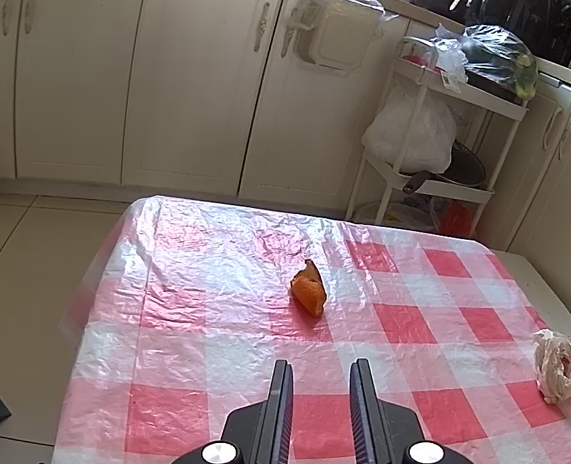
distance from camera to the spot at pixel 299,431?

About 26.7 centimetres from the camera.

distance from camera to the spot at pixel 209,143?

About 121.7 centimetres from the camera.

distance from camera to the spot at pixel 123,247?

About 39.8 centimetres from the camera.

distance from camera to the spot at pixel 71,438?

About 21.5 centimetres from the camera.

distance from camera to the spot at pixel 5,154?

About 110.2 centimetres from the camera.

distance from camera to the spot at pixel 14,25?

About 90.1 centimetres from the camera.

